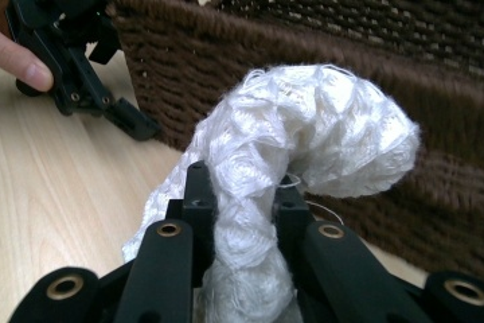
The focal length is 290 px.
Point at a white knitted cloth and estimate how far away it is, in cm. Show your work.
Position in the image: (305, 123)
Endpoints: (204, 283), (355, 77)
Apparent size = √((355 − 204)² + (283 − 77)²) = 255 px
Actual size ≈ 7.5 cm
Depth = focal length × actual size ÷ apparent size = 290 × 7.5 ÷ 255 = 8.5 cm
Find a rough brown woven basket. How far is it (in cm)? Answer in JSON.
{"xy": [410, 43], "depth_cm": 32.2}
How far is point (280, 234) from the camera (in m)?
0.078
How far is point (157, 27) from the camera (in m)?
0.162
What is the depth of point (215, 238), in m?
0.078
